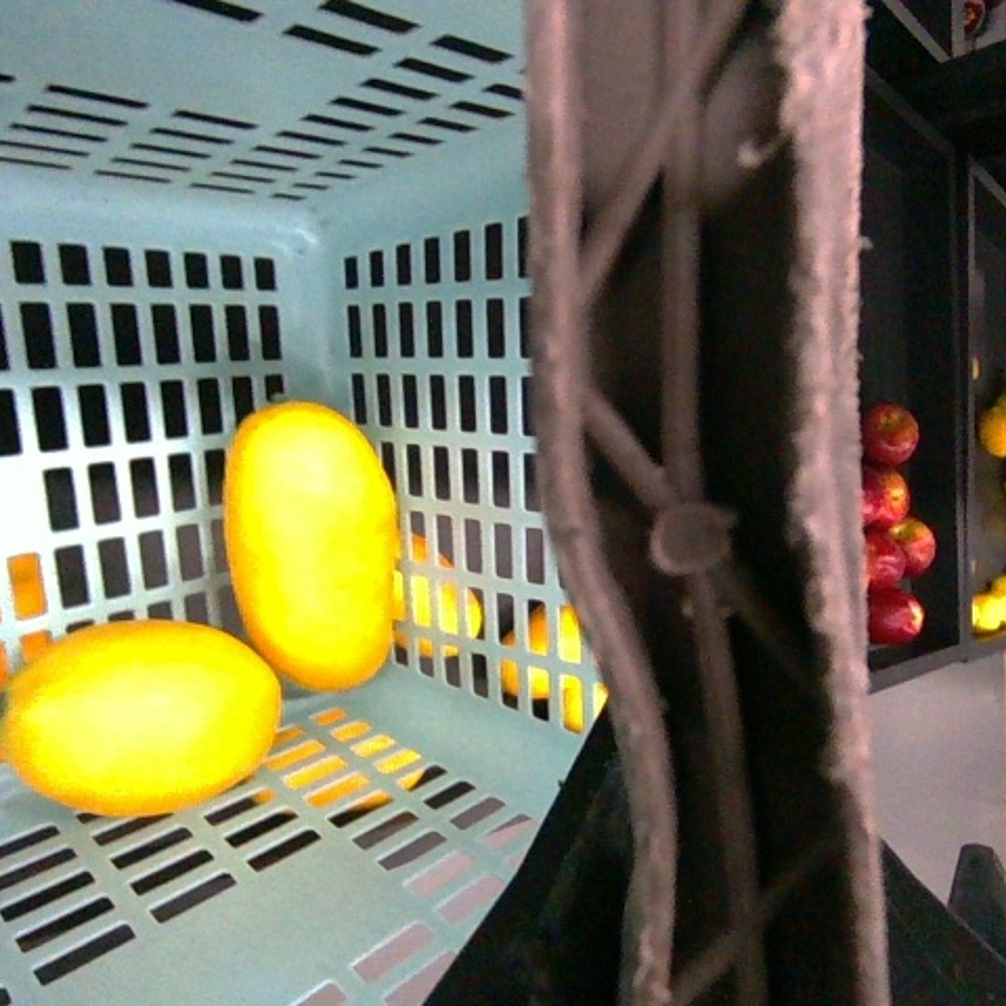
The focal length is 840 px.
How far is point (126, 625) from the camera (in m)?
0.26
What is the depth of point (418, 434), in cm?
30.6
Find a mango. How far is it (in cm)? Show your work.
Pixel: (311, 541)
Opposite edges: (312, 403), (312, 688)
Apparent span = 688 − 403 = 285 px
Actual span ≈ 10.1 cm
Distance from the camera = focal length × actual span / apparent span = 840 × 10.1 / 285 = 29.8 cm
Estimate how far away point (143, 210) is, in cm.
27.8
